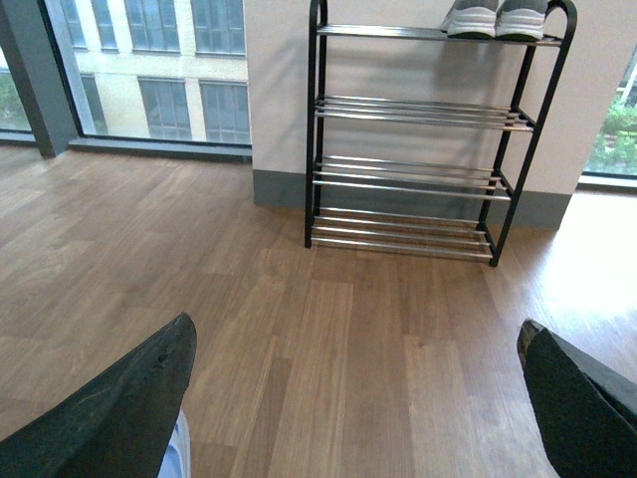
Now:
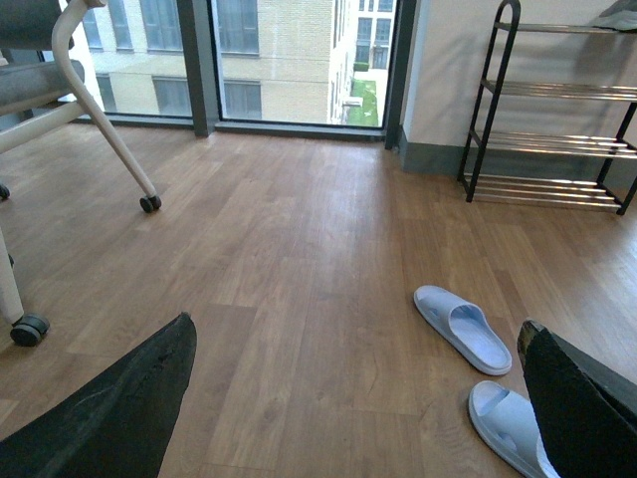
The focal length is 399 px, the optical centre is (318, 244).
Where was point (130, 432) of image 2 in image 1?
on the gripper
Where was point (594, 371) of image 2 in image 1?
on the gripper
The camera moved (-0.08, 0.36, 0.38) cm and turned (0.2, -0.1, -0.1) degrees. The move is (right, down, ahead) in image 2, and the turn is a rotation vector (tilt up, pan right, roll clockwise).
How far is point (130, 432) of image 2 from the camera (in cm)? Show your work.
In image 1: it moves with the camera, so can't triangulate
Depth by eye ~ 7.2 cm
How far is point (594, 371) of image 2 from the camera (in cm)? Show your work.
In image 1: it moves with the camera, so can't triangulate
Depth by eye ~ 7.8 cm
